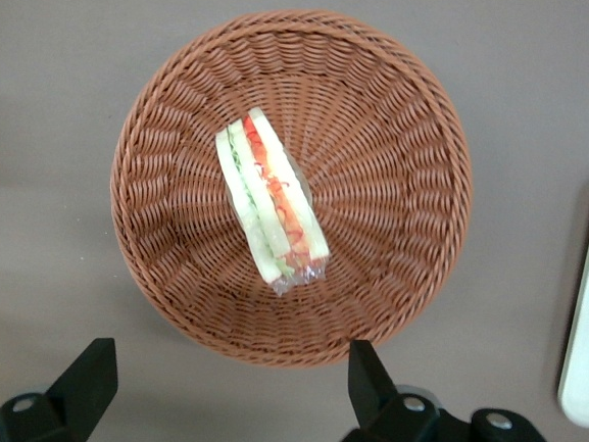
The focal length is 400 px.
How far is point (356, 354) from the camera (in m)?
0.13
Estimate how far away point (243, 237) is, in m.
0.36
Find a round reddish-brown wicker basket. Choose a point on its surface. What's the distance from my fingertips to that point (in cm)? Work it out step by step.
Where the fingertips would meet: pixel (235, 345), depth ≈ 16.3 cm
Round reddish-brown wicker basket: pixel (367, 121), depth ≈ 34.7 cm
Forward = object depth - fingertip depth = 34.7 - 16.3 = 18.4 cm
Right of the fingertips ≈ 10.2 cm
Down from the fingertips ≈ -13.7 cm
Straight-line distance = √(forward² + right² + down²) = √(18.4² + 10.2² + (-13.7)²) = 25.1 cm
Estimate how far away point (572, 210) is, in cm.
37.6
